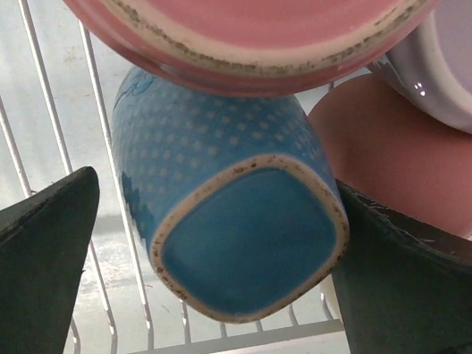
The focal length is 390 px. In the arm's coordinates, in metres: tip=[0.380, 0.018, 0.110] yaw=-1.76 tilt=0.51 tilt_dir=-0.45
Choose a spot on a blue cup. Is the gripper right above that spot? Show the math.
Blue cup: at (231, 192)
Where the gripper would land: (204, 186)
Error right in the image ≈ -0.001 m
Error up in the image ≈ 0.028 m
Image right, in the arm's axes = (cos(yaw), sin(yaw)) = (cos(-1.76), sin(-1.76)) = (-0.188, -0.982)
Image up, in the arm's axes = (-sin(yaw), cos(yaw)) = (0.982, -0.188)
Move = error right * image right + error up * image up = -0.001 * (-0.188, -0.982) + 0.028 * (0.982, -0.188) = (0.028, -0.004) m
New position = tip + move = (0.380, 0.018) + (0.028, -0.004) = (0.408, 0.014) m
Distance to move = sqrt(0.028^2 + (-0.004)^2) = 0.028 m
Lined up (within 0.02 m)? 0.028 >= 0.02, so no
